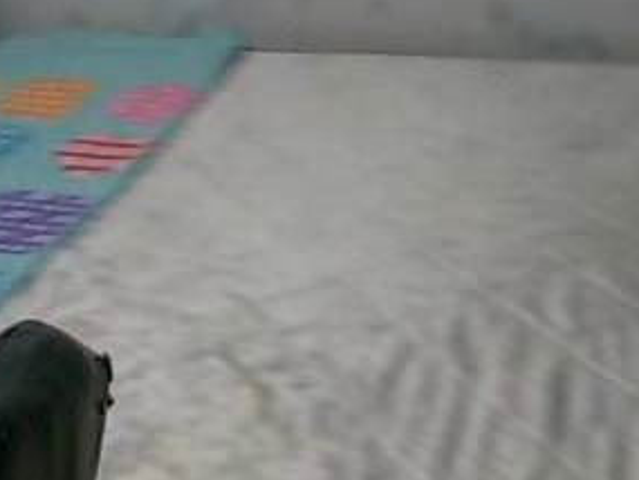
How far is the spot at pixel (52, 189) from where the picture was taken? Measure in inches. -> About 41.9 inches.
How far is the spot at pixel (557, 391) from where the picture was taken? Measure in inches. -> About 27.2 inches.
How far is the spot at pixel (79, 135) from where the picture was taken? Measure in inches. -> About 47.0 inches.
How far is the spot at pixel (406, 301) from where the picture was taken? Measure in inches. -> About 32.0 inches.
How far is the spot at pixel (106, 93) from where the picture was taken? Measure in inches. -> About 51.9 inches.
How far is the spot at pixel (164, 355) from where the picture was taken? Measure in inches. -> About 30.2 inches.
